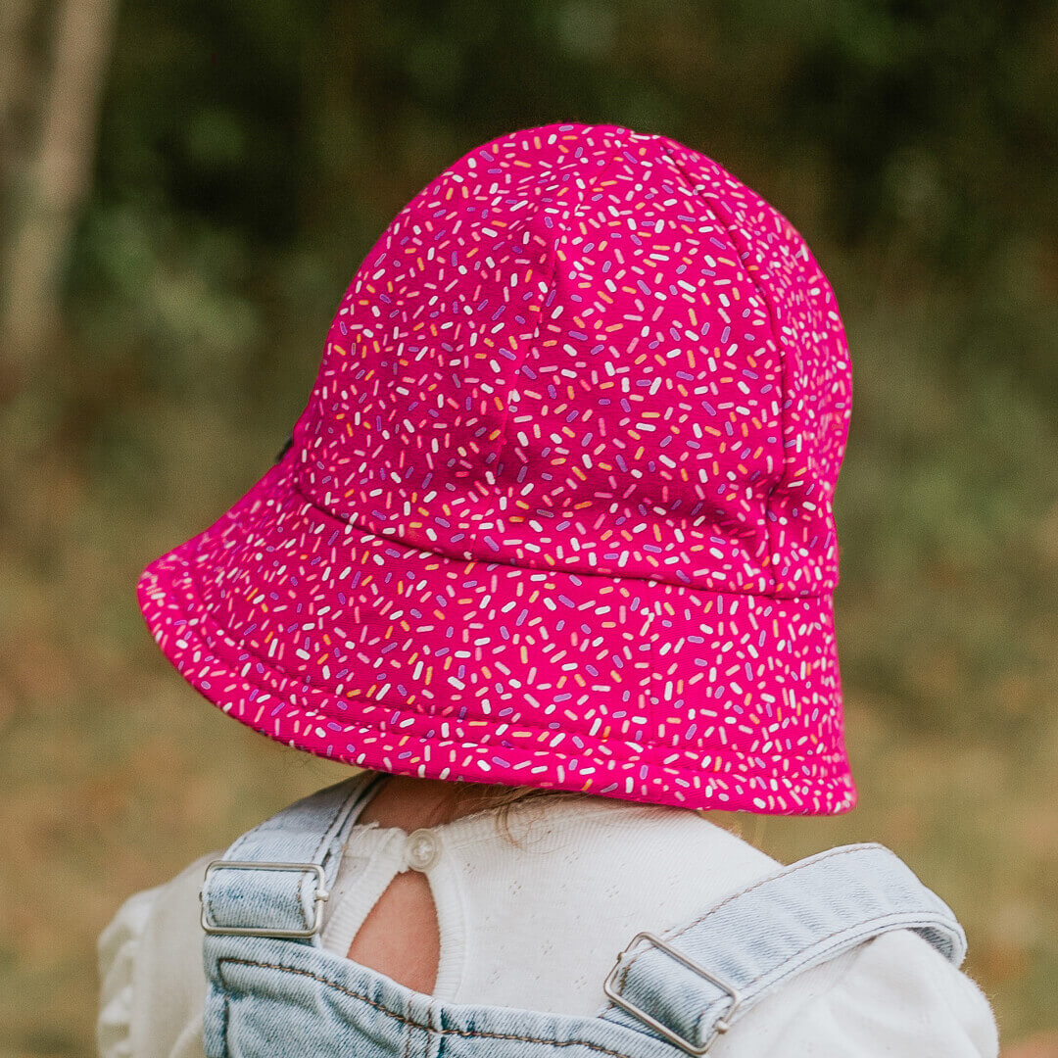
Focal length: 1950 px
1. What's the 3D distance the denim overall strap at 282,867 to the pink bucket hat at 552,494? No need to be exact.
approx. 0.15 m
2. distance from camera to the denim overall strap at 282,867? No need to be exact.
approx. 0.63 m
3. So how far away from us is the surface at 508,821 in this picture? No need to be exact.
approx. 0.63 m
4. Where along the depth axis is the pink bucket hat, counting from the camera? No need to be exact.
approx. 0.62 m
